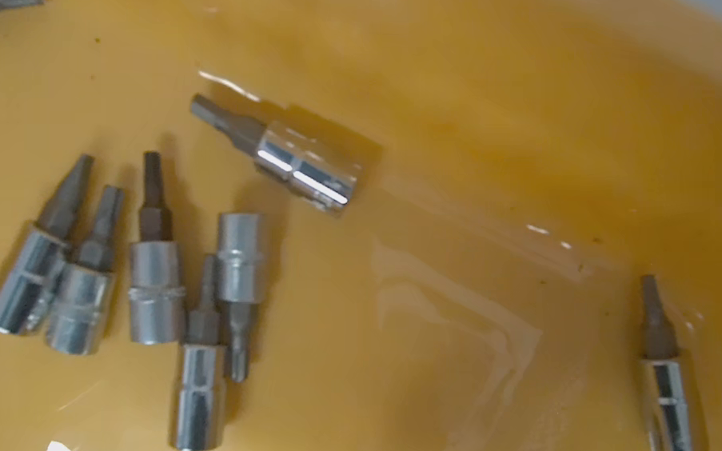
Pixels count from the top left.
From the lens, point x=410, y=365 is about 0.129 metres away.
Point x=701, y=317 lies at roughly 0.137 metres from the camera.
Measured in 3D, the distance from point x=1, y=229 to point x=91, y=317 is 0.029 metres.
